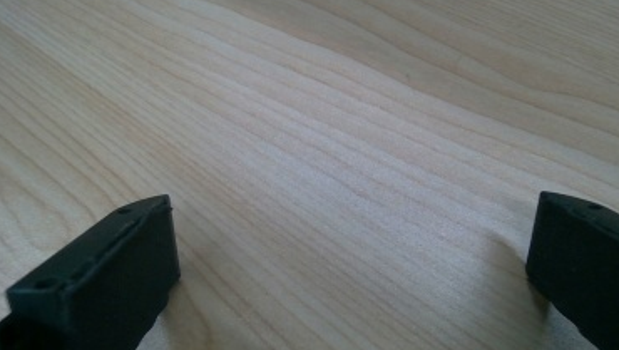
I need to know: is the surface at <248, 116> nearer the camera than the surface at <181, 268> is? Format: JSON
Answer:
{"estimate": false}
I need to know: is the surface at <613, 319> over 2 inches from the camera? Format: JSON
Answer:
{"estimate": true}
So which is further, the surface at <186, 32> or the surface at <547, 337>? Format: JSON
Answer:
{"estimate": "surface at <186, 32>"}
